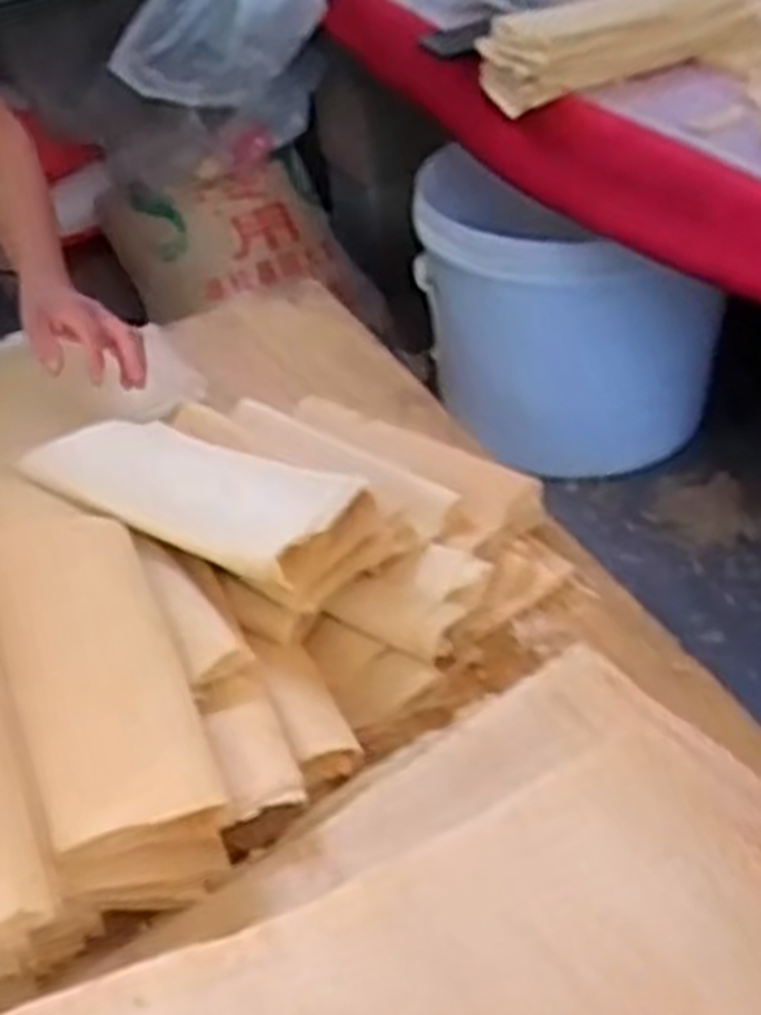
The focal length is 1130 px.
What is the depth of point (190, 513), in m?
0.843
